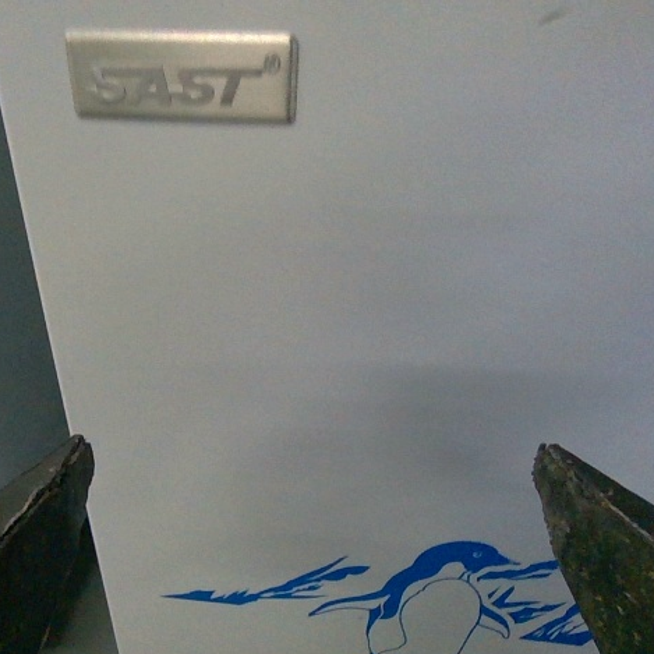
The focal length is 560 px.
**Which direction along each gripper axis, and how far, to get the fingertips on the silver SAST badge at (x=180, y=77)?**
3.4 centimetres left / 5.5 centimetres up / 11.1 centimetres forward.

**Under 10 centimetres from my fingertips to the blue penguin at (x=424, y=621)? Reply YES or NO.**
NO.

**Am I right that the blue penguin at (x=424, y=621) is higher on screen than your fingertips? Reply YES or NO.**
NO.

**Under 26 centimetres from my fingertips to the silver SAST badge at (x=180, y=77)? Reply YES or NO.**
YES.

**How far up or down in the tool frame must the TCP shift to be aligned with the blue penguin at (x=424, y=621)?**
19.5 centimetres down.

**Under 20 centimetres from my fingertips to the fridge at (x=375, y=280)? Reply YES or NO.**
YES.

